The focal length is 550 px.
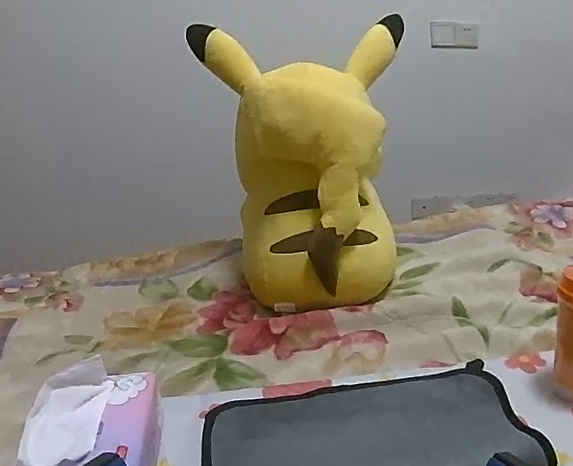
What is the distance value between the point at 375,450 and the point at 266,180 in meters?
0.461

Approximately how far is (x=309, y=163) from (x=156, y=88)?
1082 mm

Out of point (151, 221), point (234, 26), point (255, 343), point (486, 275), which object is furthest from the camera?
point (151, 221)

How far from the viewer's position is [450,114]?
1807mm

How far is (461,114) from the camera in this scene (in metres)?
1.808

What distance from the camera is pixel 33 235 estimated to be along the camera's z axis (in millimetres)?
1745

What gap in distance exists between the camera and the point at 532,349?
25.02 inches

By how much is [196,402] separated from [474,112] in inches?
61.92

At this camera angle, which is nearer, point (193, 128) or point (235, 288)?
point (235, 288)

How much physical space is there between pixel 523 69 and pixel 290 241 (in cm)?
143.5

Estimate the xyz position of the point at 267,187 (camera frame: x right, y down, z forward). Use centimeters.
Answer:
(-2.8, -6.7, 81.3)

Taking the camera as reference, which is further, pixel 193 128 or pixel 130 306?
pixel 193 128

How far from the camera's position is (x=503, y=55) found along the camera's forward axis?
175.7cm

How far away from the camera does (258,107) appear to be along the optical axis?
73.4 centimetres

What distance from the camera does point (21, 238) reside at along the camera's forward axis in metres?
1.744

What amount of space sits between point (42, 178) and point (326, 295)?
4.246 ft

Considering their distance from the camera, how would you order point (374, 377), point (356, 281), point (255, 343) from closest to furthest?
point (374, 377) < point (255, 343) < point (356, 281)

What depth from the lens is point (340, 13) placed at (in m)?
1.674

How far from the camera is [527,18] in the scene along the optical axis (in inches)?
67.67

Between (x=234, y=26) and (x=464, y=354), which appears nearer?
(x=464, y=354)

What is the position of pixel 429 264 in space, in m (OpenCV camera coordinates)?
(0.247, 0.051, 0.929)

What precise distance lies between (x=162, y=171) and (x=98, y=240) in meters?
0.321

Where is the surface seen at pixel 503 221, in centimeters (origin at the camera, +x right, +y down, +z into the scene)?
(44.7, -3.5, 108.1)
